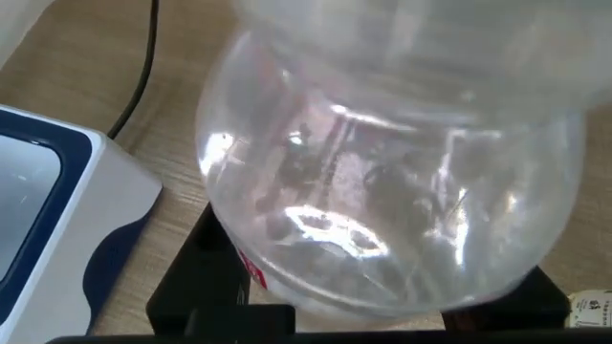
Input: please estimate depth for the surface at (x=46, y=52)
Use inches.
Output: 10.0
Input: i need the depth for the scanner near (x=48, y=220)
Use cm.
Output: 13.7
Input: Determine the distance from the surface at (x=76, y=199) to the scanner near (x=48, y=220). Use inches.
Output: 0.6
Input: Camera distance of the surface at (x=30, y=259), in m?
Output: 0.131
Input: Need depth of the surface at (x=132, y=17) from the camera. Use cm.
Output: 27.8
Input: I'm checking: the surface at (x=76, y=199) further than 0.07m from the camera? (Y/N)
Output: Y
